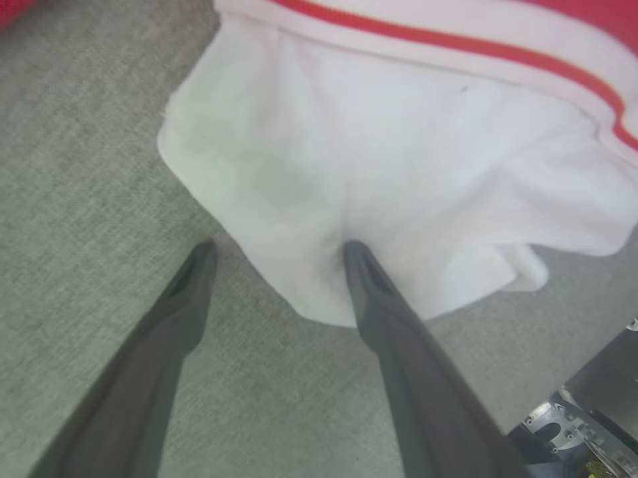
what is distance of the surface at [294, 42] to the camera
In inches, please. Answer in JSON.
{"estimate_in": 3.3}
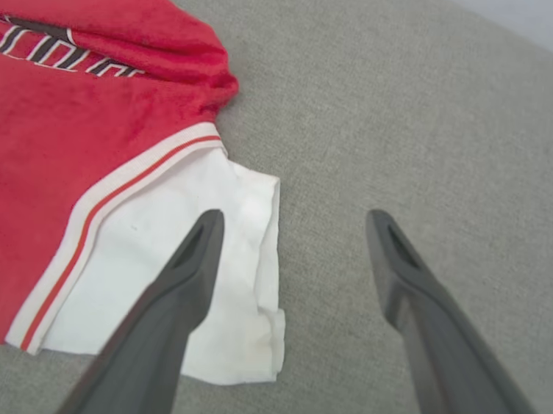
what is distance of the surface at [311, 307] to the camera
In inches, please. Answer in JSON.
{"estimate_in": 8.2}
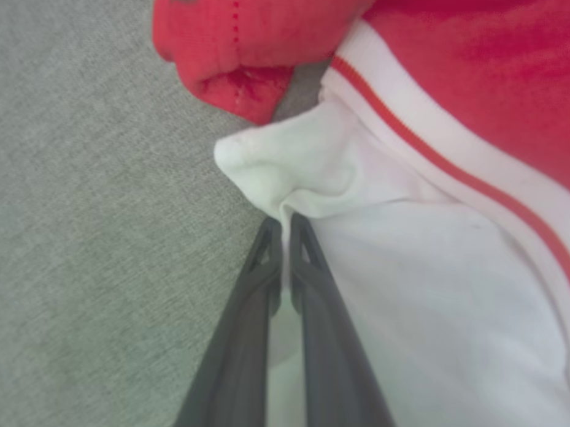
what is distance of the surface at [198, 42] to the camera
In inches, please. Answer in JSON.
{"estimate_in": 2.7}
